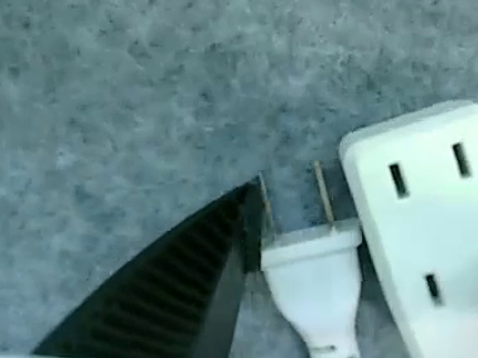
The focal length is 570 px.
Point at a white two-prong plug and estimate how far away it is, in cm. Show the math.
Position in the image: (309, 265)
Endpoints: (271, 291), (359, 289)
Size in the image = √((359 − 271)² + (291 − 289)²) = 88 px
Actual size ≈ 1.8 cm
Depth = focal length × actual size ÷ size in the image = 570 × 1.8 ÷ 88 = 11.7 cm
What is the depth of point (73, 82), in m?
0.130
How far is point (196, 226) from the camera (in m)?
0.110
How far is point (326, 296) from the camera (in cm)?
11.5
